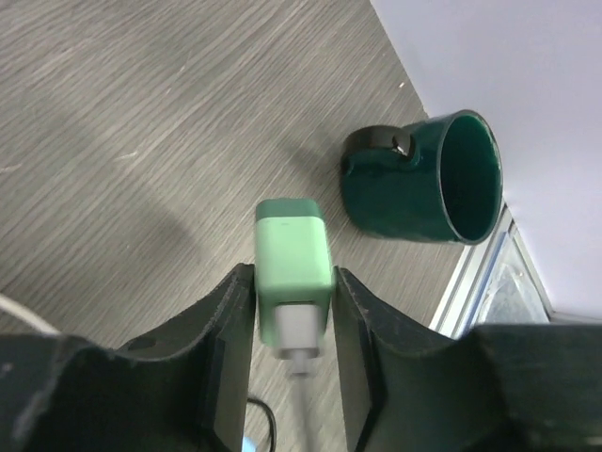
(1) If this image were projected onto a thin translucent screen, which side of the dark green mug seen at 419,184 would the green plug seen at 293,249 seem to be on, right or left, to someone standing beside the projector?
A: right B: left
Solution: B
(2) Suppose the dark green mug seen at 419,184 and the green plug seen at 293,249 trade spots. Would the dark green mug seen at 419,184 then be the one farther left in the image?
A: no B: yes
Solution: B
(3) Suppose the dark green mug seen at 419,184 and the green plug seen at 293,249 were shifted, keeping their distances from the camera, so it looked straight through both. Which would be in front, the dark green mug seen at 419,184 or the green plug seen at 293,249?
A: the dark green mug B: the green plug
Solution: B
